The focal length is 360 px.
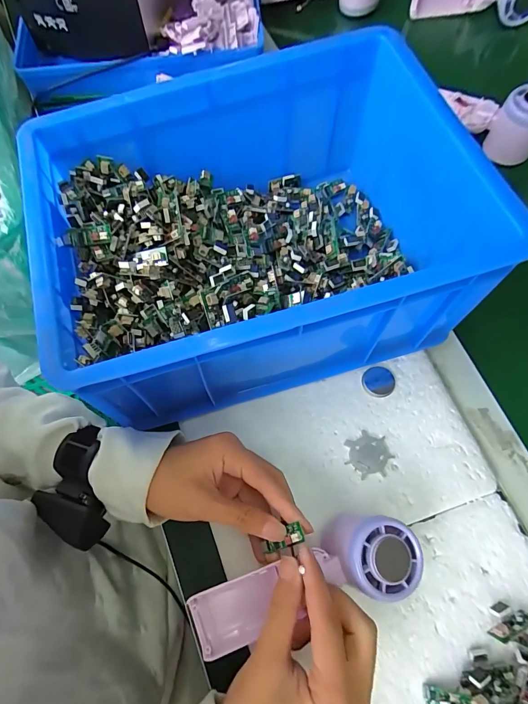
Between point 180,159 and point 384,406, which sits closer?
point 384,406

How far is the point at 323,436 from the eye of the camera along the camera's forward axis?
0.330 meters

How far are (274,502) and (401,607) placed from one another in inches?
5.66

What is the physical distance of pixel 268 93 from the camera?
1.216 feet

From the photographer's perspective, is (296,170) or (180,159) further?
(296,170)

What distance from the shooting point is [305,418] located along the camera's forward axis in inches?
13.25

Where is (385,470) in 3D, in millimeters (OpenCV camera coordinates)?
(108, 110, 317)

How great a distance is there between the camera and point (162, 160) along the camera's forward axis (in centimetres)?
37.4

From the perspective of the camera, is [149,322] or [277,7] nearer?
[149,322]

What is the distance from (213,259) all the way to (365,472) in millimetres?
236

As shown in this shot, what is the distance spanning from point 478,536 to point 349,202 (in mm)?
357

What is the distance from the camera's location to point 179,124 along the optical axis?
0.361 metres

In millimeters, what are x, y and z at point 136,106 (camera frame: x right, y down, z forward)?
(-110, -203, 337)

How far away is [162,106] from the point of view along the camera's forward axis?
34.6cm

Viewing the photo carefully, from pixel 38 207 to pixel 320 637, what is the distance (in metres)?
0.371

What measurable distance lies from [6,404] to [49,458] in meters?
0.067

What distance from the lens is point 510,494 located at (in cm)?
32.4

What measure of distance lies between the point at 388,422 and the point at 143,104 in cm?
35.2

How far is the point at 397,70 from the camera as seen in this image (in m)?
0.385

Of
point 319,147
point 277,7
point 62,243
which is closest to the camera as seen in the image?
point 62,243

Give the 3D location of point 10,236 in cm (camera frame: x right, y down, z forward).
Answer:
(-25.2, -10.9, 36.1)

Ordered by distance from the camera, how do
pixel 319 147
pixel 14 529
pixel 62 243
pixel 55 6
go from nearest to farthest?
1. pixel 14 529
2. pixel 62 243
3. pixel 319 147
4. pixel 55 6

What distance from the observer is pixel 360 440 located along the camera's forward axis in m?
0.328
